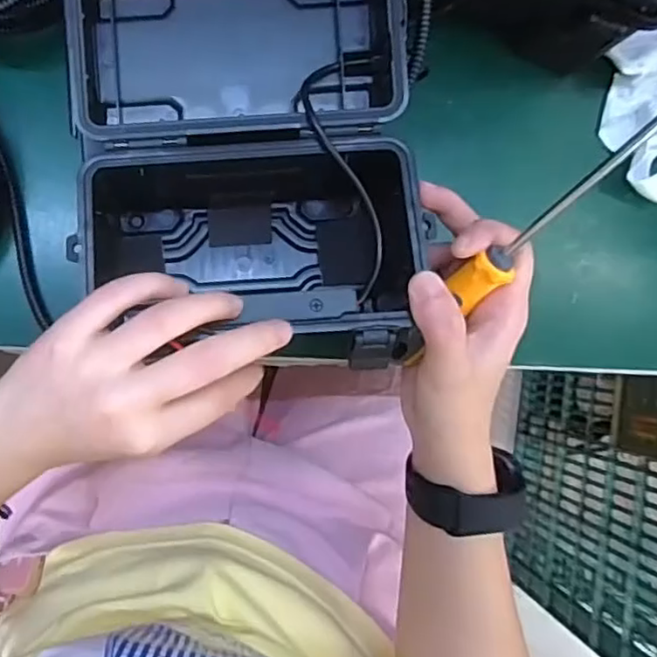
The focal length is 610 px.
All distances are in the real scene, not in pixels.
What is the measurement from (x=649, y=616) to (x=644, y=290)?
517 mm

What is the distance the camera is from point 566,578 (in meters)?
0.989

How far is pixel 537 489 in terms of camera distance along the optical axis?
1.112m

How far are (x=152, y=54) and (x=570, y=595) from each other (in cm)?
92.9

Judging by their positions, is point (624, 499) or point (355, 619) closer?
point (355, 619)

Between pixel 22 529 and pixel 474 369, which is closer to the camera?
pixel 474 369

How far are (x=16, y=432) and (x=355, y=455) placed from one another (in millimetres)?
326

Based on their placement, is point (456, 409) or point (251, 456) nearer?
point (456, 409)

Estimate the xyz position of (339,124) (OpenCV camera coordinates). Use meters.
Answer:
(0.004, -0.108, 0.314)

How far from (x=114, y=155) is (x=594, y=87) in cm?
32.3

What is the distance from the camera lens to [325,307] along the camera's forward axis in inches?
12.23

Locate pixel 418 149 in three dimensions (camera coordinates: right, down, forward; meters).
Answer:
(0.054, -0.118, 0.402)

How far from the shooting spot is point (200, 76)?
1.083ft

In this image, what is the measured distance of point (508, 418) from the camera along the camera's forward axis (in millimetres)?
1146

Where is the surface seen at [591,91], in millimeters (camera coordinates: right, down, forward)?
(170, -162, 432)

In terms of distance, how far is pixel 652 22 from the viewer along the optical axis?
1.143 feet

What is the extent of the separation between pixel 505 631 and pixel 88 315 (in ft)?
0.978

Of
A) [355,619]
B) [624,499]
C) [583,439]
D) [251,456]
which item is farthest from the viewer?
[583,439]

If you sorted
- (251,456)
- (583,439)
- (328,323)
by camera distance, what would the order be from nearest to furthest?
(328,323) → (251,456) → (583,439)

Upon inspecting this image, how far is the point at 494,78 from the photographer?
0.422m

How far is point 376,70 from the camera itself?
34.1cm

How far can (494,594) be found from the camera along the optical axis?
0.396 meters

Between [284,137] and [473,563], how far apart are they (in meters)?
0.269
